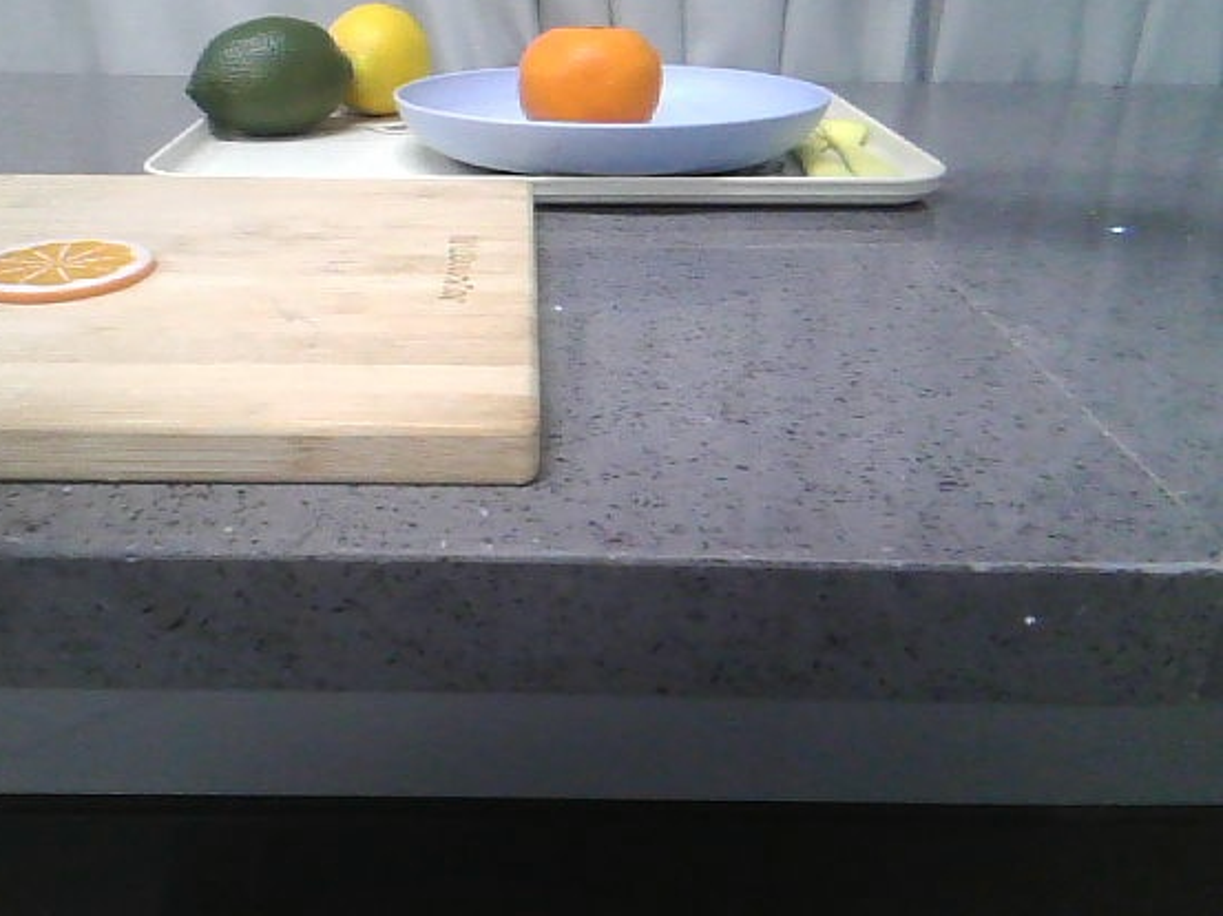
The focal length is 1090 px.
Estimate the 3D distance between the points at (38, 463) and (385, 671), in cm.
10.0
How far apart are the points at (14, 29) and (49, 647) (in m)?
0.709
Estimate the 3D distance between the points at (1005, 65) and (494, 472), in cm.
71.7
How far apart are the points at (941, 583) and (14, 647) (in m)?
0.215
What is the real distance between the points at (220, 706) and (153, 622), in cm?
4.5
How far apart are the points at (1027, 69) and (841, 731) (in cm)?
70.2
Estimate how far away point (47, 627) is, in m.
0.254
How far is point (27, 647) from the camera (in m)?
0.256
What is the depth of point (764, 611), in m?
0.249
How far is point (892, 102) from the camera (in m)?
0.837
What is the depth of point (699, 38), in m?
0.819
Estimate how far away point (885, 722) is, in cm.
28.6
